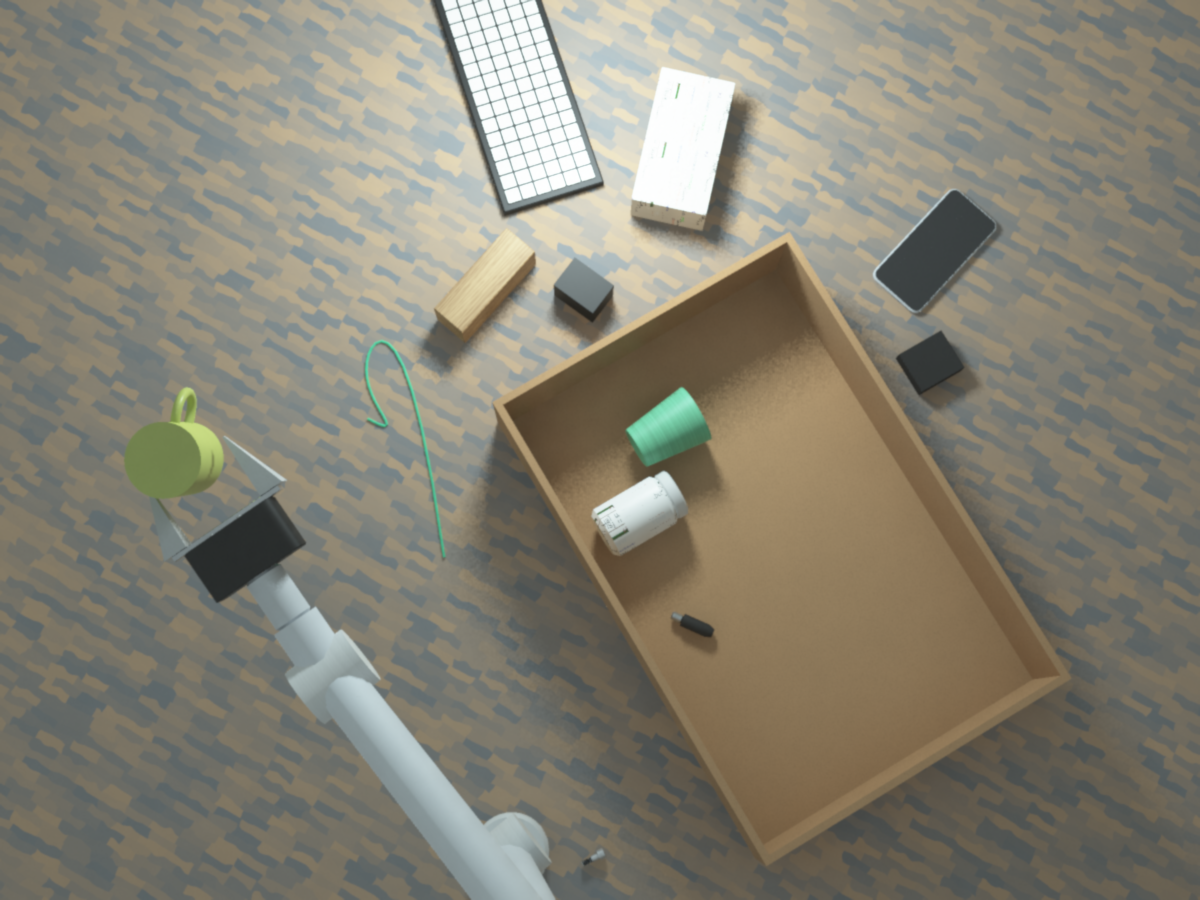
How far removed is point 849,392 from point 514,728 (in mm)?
572

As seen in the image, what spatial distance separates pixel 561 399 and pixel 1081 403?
0.635 meters

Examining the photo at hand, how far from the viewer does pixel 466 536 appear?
2.004 metres

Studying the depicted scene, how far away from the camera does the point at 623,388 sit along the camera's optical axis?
6.675 ft

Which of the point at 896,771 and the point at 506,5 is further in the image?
the point at 506,5

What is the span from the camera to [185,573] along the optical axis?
1.993m

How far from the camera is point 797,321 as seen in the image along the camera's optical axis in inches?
80.76

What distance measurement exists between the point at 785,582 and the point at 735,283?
36.3 centimetres

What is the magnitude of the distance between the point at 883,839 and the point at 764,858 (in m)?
0.194

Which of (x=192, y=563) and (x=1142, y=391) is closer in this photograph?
(x=192, y=563)

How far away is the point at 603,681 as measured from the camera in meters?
1.976

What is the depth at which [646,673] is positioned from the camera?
196.8 centimetres

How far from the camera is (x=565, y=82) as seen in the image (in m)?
2.090

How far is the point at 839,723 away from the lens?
1968 mm

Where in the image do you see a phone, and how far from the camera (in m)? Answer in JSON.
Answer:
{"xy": [934, 251], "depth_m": 2.063}

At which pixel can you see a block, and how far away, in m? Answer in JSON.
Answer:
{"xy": [583, 290], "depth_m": 2.008}

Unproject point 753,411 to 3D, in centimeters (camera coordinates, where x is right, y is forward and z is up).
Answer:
(18.7, 203.1, 4.7)

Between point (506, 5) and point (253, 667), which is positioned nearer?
point (253, 667)

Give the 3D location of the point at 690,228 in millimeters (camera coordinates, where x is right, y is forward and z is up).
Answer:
(112, 2073, 275)
